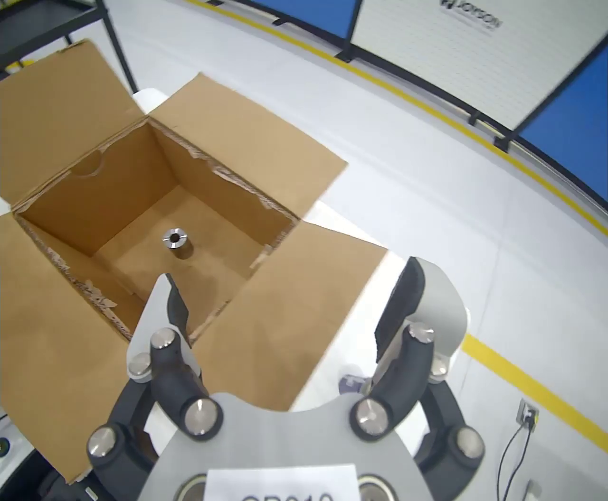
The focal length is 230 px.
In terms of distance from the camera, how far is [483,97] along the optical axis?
157.0cm

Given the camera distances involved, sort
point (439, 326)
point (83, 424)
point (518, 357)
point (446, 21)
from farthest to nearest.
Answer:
point (446, 21), point (518, 357), point (83, 424), point (439, 326)

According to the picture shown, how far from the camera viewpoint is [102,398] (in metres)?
0.200

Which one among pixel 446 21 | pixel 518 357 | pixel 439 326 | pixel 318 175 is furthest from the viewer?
pixel 446 21

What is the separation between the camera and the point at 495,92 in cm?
150.7

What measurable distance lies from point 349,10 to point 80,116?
91.14 inches

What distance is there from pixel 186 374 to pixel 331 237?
214 mm

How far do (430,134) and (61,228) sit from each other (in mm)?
2033

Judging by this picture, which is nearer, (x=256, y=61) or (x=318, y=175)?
(x=318, y=175)

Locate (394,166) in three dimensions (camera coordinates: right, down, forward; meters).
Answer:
(0.616, -0.547, 1.439)

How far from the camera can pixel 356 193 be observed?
131.1 centimetres

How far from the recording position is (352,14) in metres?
1.660

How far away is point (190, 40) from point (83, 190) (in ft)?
7.332

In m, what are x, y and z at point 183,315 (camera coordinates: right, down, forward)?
(-0.050, 0.027, 0.101)

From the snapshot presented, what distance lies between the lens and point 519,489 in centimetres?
82.4

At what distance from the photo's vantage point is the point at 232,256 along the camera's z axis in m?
0.433

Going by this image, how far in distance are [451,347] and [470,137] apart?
2265 mm

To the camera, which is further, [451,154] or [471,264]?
[451,154]

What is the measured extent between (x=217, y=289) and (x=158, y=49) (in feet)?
7.328

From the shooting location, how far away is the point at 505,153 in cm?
168.8

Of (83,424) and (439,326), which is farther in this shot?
(83,424)

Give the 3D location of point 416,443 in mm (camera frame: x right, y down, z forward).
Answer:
(191, 303, 356)

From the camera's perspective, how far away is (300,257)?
258 mm
